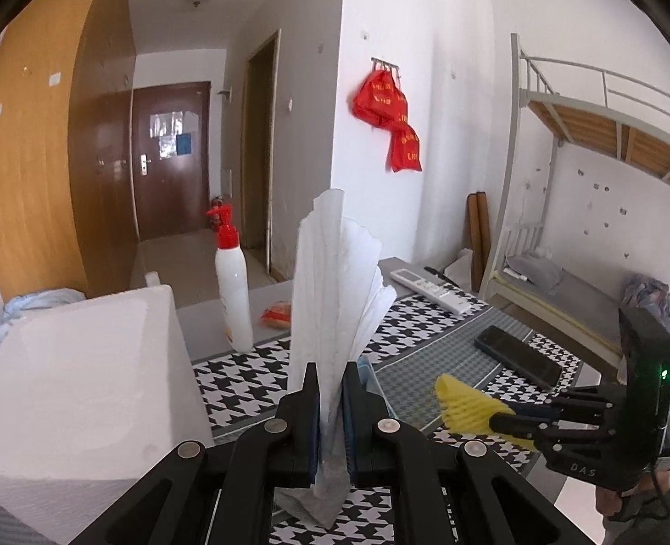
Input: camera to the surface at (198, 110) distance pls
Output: 9.5ft
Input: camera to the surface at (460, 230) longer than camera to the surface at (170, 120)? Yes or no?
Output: no
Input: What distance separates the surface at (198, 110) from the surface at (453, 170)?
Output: 10.2ft
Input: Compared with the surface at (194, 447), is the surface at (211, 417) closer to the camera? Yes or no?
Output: no
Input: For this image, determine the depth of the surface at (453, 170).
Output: 6.2ft
